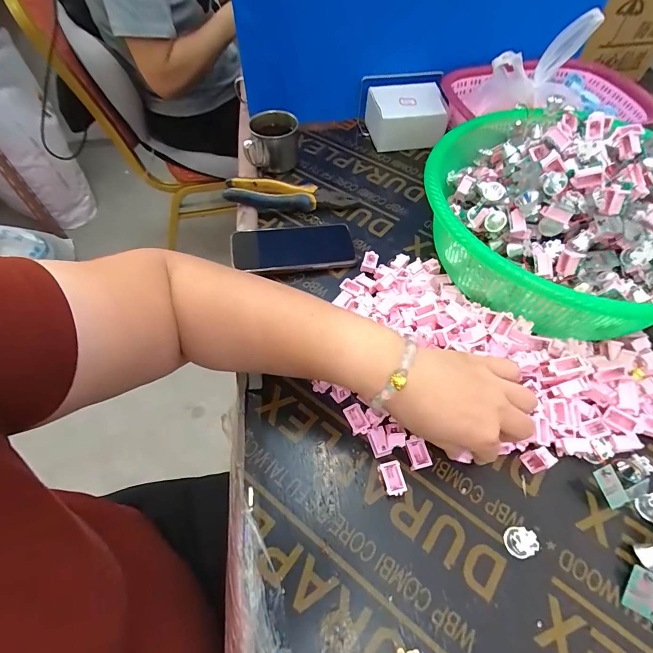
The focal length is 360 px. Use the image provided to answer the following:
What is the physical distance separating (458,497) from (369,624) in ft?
0.41

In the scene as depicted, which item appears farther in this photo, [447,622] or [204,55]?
[204,55]

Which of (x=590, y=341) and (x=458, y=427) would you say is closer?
(x=458, y=427)

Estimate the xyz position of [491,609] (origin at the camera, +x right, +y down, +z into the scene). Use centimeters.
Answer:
(13.1, 22.5, 29.0)

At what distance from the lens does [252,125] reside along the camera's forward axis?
0.56 meters

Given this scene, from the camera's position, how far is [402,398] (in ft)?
0.89

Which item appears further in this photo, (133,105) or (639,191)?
(133,105)

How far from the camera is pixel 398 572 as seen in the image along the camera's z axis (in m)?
0.30

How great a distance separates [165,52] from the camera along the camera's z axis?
0.78m

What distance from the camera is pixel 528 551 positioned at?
29.9 centimetres

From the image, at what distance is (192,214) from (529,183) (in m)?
1.04

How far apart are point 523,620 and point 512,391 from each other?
0.585 feet

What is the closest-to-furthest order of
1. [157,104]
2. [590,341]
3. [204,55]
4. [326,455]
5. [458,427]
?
[458,427]
[326,455]
[590,341]
[204,55]
[157,104]

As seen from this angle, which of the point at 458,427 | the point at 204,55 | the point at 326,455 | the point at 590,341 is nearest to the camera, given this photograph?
the point at 458,427

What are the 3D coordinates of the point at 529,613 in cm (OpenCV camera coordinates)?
(16.1, 22.7, 28.8)

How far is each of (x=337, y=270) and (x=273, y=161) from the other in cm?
24.1

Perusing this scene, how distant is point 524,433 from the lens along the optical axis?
0.970 ft

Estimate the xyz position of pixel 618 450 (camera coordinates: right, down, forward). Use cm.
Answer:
(27.6, 11.7, 34.3)

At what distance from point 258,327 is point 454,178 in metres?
0.35

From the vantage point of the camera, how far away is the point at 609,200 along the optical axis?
0.39 m

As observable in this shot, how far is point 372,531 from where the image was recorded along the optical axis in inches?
12.56

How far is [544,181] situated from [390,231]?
7.84 inches

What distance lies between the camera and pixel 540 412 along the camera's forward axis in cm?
34.9
